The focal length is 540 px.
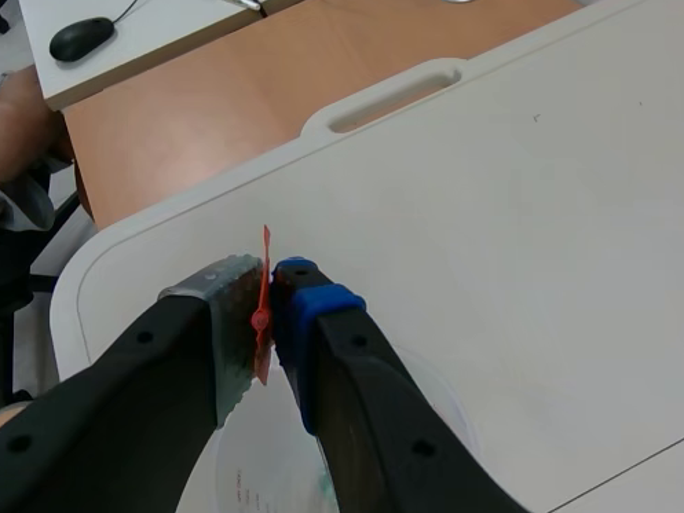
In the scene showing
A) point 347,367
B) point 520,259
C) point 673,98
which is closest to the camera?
point 347,367

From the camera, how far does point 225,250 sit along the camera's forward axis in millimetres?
345

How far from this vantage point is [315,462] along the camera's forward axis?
274 mm

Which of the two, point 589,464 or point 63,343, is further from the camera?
point 63,343

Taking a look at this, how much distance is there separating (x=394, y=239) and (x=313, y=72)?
1.548 feet

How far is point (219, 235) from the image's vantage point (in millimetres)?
351

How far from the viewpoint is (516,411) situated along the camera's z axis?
0.28m

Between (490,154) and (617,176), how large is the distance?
0.08 meters

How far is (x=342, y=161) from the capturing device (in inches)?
14.60

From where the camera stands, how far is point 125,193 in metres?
0.67

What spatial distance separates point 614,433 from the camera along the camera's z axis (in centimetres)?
26.7

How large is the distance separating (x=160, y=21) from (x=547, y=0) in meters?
0.56

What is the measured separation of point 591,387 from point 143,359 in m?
0.26

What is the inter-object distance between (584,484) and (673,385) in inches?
2.75

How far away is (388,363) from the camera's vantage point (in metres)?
0.08

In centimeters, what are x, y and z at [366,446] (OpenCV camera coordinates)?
(0.3, 2.4, 6.9)

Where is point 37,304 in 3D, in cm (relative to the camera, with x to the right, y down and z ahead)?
(-88.0, 13.9, 151.1)

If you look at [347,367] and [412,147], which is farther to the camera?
[412,147]

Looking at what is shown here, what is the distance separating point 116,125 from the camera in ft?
2.42

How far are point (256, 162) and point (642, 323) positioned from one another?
25.7cm

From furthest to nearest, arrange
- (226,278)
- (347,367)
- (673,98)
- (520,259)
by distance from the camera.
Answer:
(673,98)
(520,259)
(226,278)
(347,367)

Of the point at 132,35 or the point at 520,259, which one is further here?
the point at 132,35

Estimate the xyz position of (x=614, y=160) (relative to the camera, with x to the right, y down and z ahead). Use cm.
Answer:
(17.1, -6.1, 34.4)
